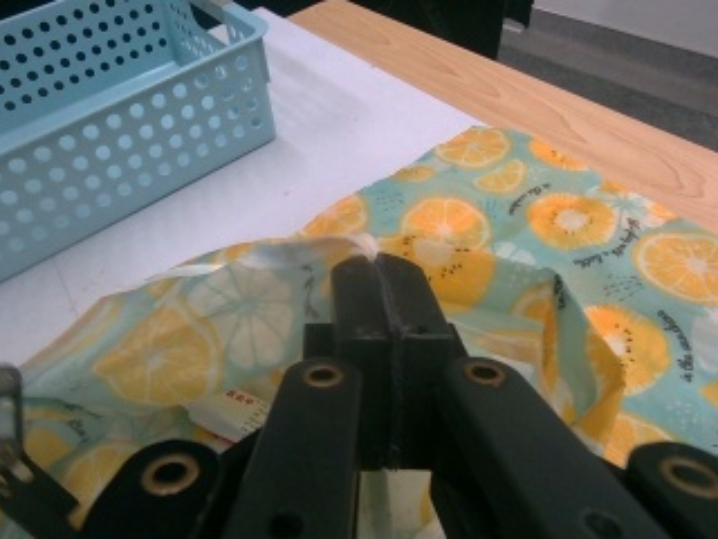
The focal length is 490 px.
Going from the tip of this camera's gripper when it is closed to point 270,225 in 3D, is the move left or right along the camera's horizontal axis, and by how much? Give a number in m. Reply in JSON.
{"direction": "left", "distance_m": 0.060}

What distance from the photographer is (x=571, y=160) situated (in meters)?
0.310

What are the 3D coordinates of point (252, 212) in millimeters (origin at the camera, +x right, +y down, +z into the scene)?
(-72, -38, 323)

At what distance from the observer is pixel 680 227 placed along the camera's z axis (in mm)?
267

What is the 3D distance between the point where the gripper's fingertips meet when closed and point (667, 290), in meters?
0.195

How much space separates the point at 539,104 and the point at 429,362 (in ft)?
1.231

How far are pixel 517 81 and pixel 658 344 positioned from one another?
10.68 inches

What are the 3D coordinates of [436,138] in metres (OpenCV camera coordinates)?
(0.055, -0.094, 0.354)

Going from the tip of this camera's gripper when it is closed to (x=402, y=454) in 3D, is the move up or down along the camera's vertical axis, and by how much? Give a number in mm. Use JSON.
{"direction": "down", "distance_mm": 24}

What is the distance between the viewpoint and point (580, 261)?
26.3 cm

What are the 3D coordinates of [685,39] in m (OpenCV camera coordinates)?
(0.892, -0.631, 1.384)

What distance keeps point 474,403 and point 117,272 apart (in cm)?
28.8

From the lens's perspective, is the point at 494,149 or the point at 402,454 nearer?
the point at 402,454

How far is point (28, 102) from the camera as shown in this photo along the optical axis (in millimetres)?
414

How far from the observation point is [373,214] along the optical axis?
30.0cm

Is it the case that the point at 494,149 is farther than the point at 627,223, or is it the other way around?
the point at 494,149

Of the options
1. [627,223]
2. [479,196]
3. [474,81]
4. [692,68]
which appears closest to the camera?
[627,223]

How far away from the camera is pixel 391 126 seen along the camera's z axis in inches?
14.49

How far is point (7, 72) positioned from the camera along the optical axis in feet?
1.287

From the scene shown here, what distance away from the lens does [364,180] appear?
33.3 cm

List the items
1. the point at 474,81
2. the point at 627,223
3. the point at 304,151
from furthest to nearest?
the point at 474,81 > the point at 304,151 > the point at 627,223

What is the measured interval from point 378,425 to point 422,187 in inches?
9.61

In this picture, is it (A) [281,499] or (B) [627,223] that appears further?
(B) [627,223]

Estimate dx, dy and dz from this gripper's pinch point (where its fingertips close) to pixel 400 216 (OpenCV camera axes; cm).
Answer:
(2.3, -3.8, 18.5)

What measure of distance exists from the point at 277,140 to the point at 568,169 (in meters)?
0.205

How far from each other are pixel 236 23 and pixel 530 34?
1.611 m

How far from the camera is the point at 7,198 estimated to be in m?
0.270
